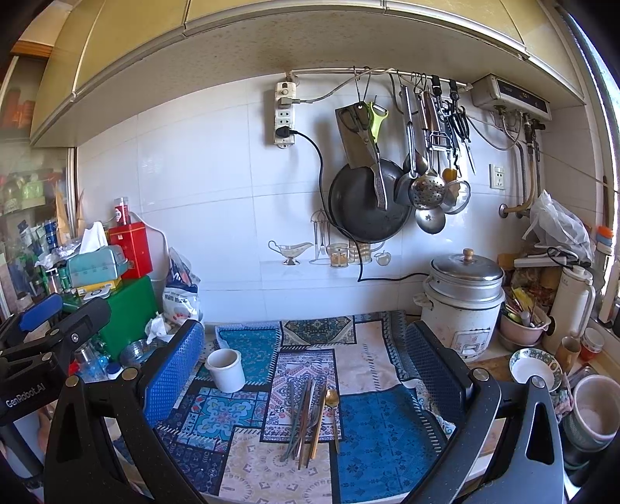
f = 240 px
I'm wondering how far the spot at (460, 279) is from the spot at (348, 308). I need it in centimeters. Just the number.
37.2
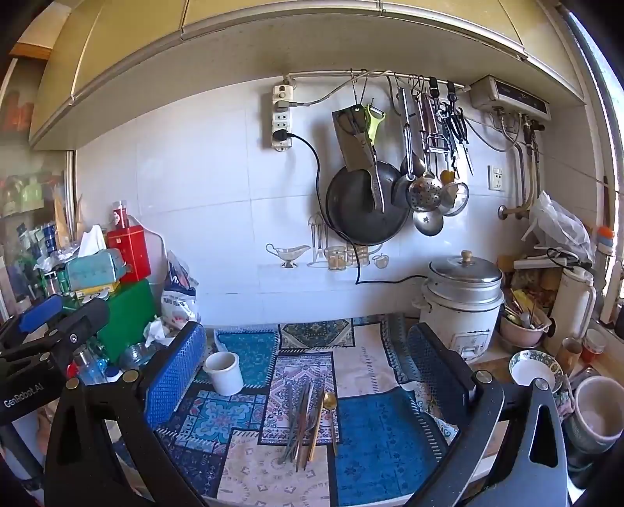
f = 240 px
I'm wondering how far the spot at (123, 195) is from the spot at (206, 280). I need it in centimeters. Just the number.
46.8
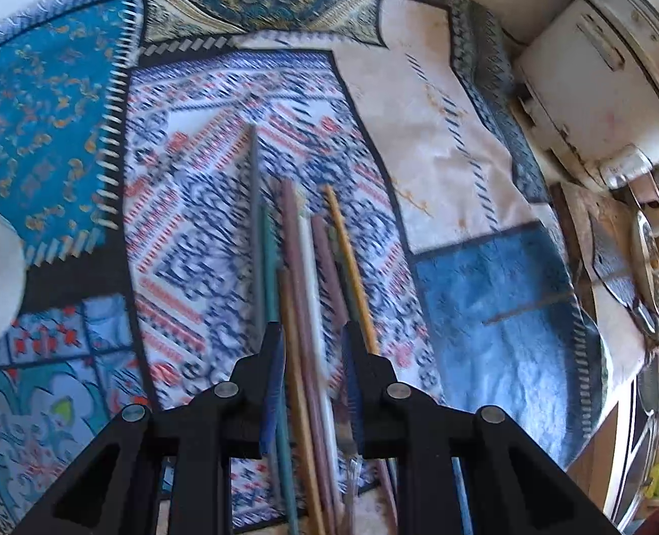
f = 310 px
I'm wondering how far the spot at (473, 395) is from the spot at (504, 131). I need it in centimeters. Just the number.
28.3
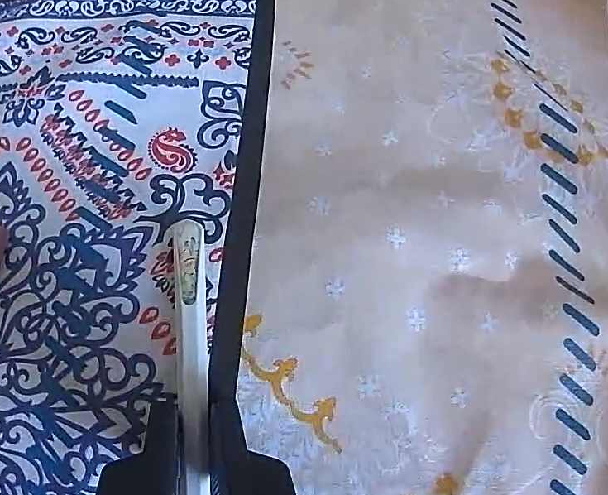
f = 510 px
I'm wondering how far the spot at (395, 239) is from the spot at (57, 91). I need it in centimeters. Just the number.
12.0
